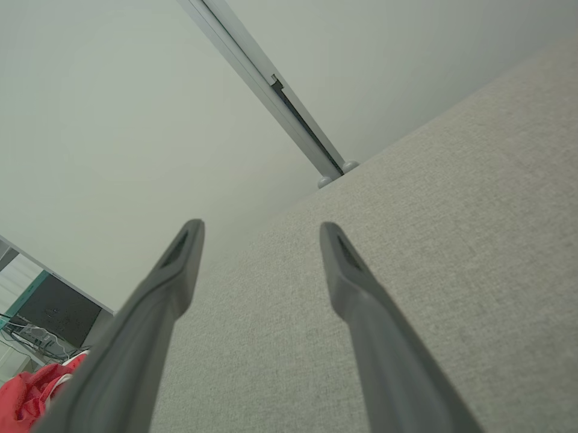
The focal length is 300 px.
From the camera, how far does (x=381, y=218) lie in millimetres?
285

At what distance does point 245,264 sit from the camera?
15.65 inches

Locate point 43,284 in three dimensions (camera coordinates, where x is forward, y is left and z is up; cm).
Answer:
(189.0, 171.8, -47.7)

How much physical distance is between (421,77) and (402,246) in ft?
1.58

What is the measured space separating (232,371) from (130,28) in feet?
2.11

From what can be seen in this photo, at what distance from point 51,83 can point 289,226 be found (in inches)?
25.90

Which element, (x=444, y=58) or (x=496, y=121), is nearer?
(x=496, y=121)

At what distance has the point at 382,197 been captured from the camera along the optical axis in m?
0.31

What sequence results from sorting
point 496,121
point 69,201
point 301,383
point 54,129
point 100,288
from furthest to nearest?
point 100,288
point 69,201
point 54,129
point 496,121
point 301,383

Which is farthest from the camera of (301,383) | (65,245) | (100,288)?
(100,288)

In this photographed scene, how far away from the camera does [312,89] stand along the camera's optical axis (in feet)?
1.99

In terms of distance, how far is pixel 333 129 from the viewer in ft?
2.15

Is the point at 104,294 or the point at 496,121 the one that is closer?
the point at 496,121

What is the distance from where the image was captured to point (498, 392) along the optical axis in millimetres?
146

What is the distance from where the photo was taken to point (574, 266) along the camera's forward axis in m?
0.16

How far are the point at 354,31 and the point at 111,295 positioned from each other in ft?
3.70

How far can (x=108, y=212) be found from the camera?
2.671ft

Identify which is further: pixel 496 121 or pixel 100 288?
pixel 100 288

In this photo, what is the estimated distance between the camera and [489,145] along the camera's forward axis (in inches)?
10.60

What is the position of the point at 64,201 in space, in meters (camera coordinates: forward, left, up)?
(0.798, 0.657, 0.043)

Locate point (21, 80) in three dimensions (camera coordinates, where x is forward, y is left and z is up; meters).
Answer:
(0.603, 0.615, 0.315)

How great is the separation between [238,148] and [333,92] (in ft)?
0.80

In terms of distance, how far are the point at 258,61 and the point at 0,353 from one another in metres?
3.34
